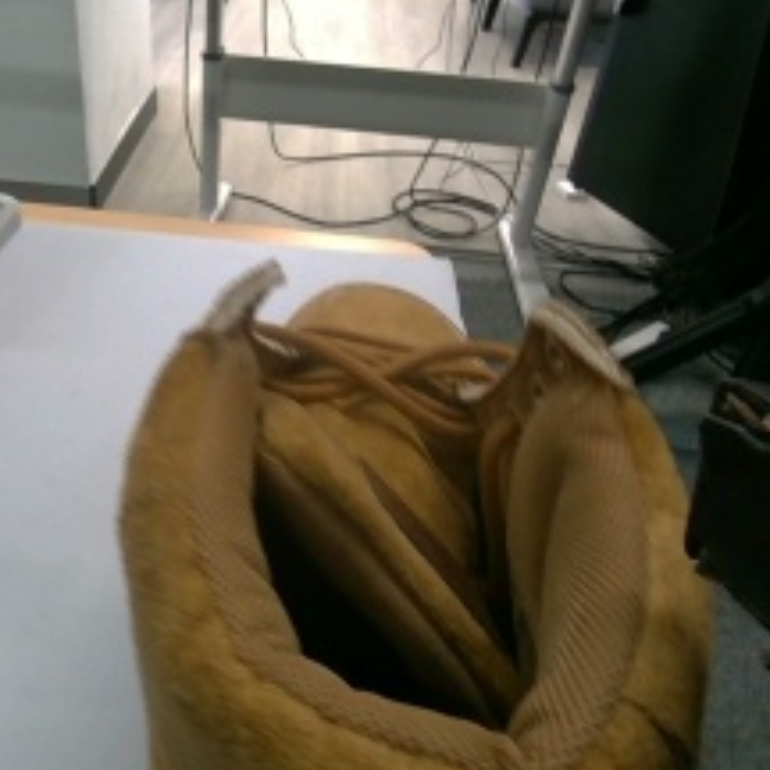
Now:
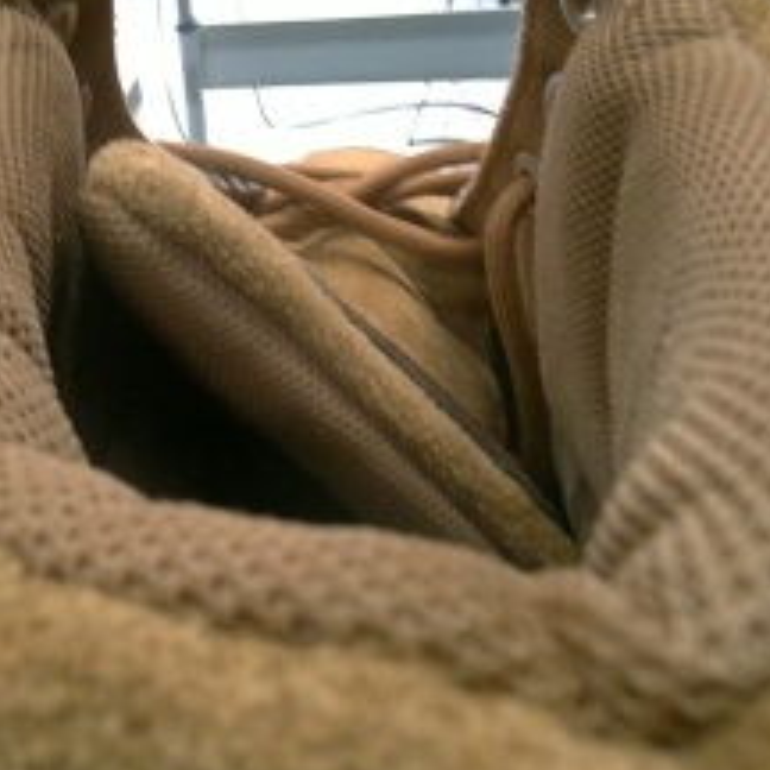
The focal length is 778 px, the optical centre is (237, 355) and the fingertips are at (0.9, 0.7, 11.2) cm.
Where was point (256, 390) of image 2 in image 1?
[344, 570]
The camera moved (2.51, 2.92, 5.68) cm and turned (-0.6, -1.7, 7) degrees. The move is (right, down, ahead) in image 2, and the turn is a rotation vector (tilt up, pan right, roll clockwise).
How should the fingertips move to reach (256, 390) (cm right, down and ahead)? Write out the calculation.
Match in image 1: (344, 570)
Lens distortion: small
Without the rotation = (344, 570) rotated by (0.6, 1.7, -7) degrees = (392, 546)
Parallax in y = 546 - 390 = 156 px
Pixels from centre = 546 - 355 = 191 px
Depth = (focal length * move down - pixels from centre * move ahead) / parallax = (778 * 2.92 - 191 * 5.68) / 156 = (2271.76 - 1084.88) / 156 = 1186.88 / 156 = 7.6 cm
Right of the camera = (x - centre x) * depth / focal length = (256 - 237) * 7.6 / 778 = 0.2 cm
Down from the camera = (y - centre y) * depth / focal length = (390 - 355) * 7.6 / 778 = 0.3 cm
Offset = (right, down, depth) - fingertips = (0.2, 0.3, 7.6) - (0.9, 0.7, 11.2) = (-0.7, -0.4, -3.6) cm
Would closing now pinch that exact spot? maybe
